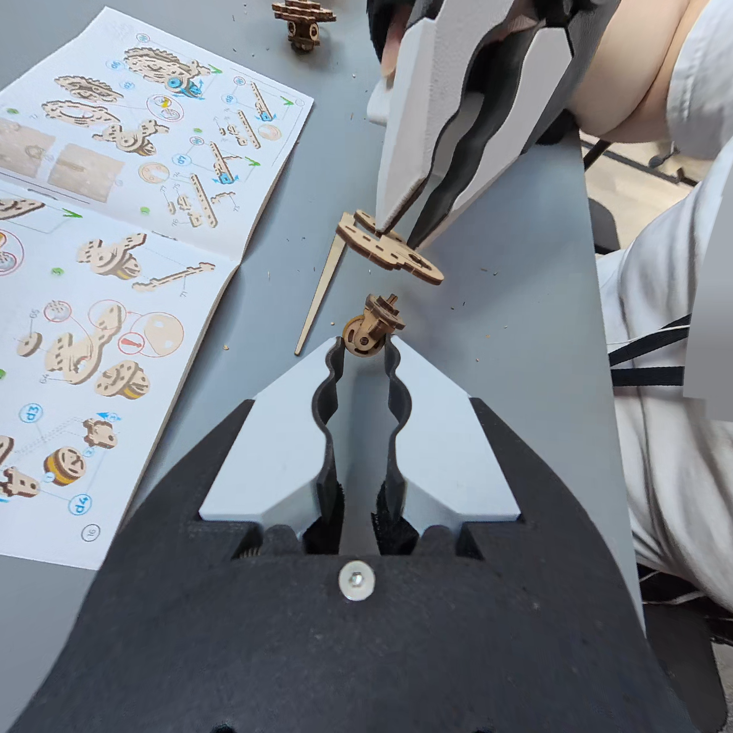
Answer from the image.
Prompt: Give me the range from the camera to the point at (x=55, y=635).
Response: 11.3 centimetres

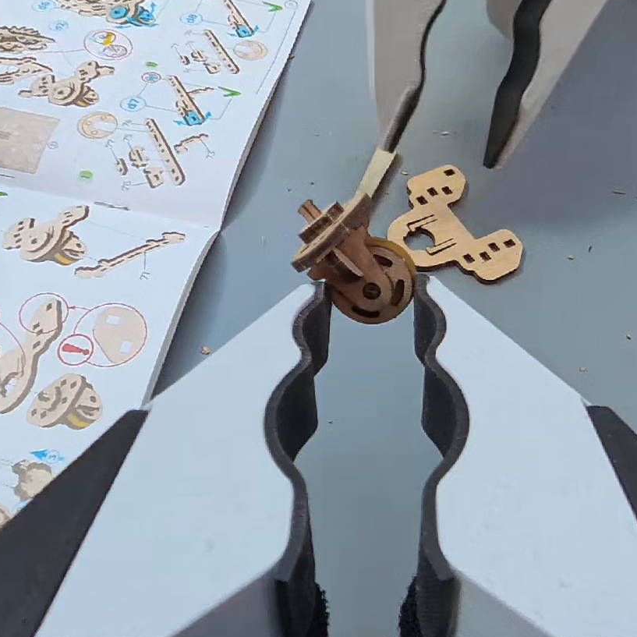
Prompt: Give me the range from the camera to the point at (x=391, y=524).
Response: 18.3 centimetres

